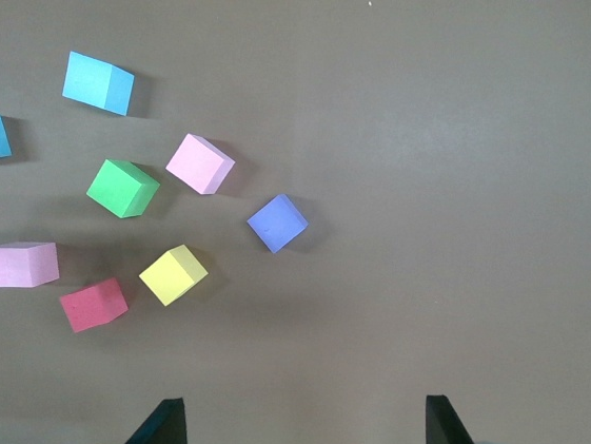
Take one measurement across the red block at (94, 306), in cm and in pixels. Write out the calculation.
True size ≈ 5.8 cm
Edge pixels: (87, 287), (101, 324)
Size in the image = √((101 - 87)² + (324 - 287)²) = 40 px
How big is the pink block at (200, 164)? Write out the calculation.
True size ≈ 7.4 cm
Edge pixels: (178, 148), (222, 181)
Size in the image = √((222 - 178)² + (181 - 148)²) = 55 px
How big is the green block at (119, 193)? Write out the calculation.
True size ≈ 7.5 cm
Edge pixels: (109, 210), (136, 167)
Size in the image = √((136 - 109)² + (210 - 167)²) = 51 px
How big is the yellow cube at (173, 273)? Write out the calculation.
True size ≈ 7.7 cm
Edge pixels: (152, 291), (194, 257)
Size in the image = √((194 - 152)² + (291 - 257)²) = 54 px
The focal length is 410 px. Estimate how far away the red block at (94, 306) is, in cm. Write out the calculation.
Distance from the camera = focal length · true size / size in the image = 410 · 5.8 / 40 = 59.5 cm
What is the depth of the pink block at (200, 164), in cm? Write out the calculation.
Distance from the camera = focal length · true size / size in the image = 410 · 7.4 / 55 = 55.2 cm
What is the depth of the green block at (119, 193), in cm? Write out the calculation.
Distance from the camera = focal length · true size / size in the image = 410 · 7.5 / 51 = 60.3 cm
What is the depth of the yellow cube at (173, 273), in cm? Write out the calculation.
Distance from the camera = focal length · true size / size in the image = 410 · 7.7 / 54 = 58.5 cm
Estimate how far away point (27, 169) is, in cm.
63.3
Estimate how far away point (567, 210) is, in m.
0.615
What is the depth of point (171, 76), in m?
0.602
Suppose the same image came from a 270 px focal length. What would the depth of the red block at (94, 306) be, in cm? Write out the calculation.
Distance from the camera = focal length · true size / size in the image = 270 · 5.8 / 40 = 39.1 cm
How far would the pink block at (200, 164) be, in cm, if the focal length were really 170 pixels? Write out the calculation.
Distance from the camera = focal length · true size / size in the image = 170 · 7.4 / 55 = 22.9 cm
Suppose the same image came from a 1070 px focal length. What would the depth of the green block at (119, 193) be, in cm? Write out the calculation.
Distance from the camera = focal length · true size / size in the image = 1070 · 7.5 / 51 = 157.4 cm
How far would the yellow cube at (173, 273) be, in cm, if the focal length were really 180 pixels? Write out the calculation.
Distance from the camera = focal length · true size / size in the image = 180 · 7.7 / 54 = 25.7 cm
